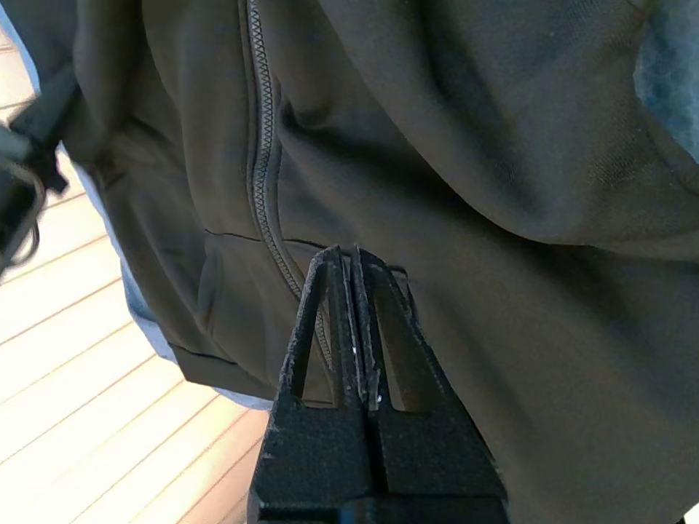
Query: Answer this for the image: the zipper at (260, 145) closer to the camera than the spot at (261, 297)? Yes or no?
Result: yes
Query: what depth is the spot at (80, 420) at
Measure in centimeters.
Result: about 93.8 cm
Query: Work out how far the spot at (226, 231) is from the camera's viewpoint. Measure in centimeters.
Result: about 34.5 cm
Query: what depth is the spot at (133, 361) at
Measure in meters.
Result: about 1.042 m
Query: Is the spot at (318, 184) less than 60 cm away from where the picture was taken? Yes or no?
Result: yes
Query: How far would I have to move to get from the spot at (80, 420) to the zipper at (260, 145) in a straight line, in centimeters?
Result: about 92.5 cm
